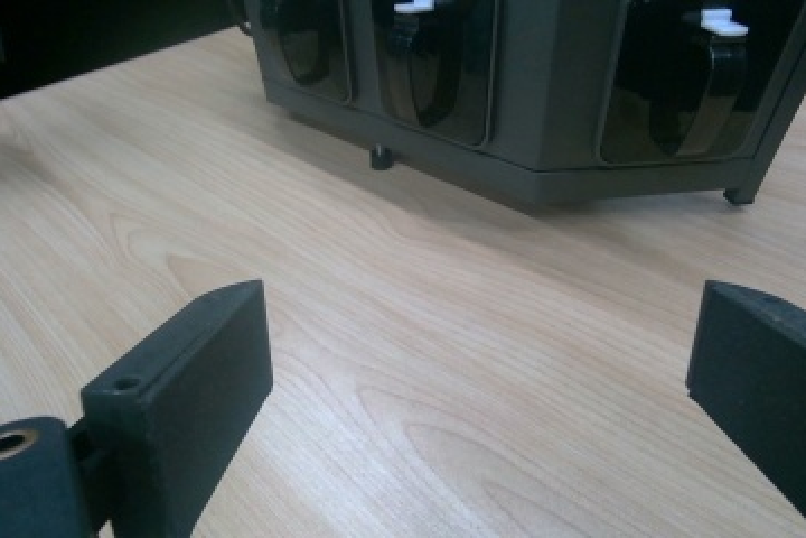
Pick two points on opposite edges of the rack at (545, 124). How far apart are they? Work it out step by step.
Physical size: about 26.7 cm
Edge pixels: (276, 103), (800, 103)
Size in the image = 800 - 276 = 524 px
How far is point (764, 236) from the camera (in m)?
0.216
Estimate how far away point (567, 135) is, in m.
0.191
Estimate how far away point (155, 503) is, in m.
0.061
